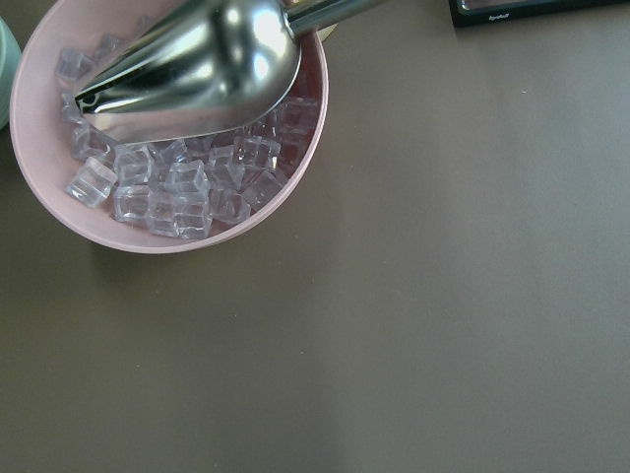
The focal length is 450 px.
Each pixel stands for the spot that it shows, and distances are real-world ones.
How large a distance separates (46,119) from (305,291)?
215mm

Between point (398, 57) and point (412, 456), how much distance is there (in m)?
0.307

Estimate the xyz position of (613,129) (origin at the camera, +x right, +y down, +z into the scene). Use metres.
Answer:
(0.230, -0.081, 0.350)

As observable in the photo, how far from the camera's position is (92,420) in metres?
0.344

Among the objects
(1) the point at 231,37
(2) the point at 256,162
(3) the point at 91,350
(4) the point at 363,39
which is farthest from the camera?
(4) the point at 363,39

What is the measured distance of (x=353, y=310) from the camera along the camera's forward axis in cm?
34.3

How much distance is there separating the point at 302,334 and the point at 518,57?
0.278 metres

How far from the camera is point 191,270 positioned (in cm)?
35.7

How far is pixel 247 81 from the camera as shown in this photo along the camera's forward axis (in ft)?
0.872

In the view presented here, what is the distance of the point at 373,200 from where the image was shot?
35.5 cm

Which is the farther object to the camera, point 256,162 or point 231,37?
point 256,162

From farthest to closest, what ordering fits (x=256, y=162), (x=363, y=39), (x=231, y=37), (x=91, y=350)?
(x=363, y=39)
(x=91, y=350)
(x=256, y=162)
(x=231, y=37)

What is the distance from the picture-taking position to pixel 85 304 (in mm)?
359

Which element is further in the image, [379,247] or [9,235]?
[9,235]

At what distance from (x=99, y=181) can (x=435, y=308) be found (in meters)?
0.254

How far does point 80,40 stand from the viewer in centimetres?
31.2

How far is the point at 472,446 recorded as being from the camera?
0.322m

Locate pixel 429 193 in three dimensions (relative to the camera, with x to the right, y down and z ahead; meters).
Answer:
(0.088, -0.032, 0.353)

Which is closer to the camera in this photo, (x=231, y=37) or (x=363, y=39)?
(x=231, y=37)

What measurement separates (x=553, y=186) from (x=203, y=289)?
0.280m

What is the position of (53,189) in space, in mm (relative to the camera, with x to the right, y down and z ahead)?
(-166, -29, 287)

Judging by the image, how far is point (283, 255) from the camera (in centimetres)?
35.4

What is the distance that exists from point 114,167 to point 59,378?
173 millimetres
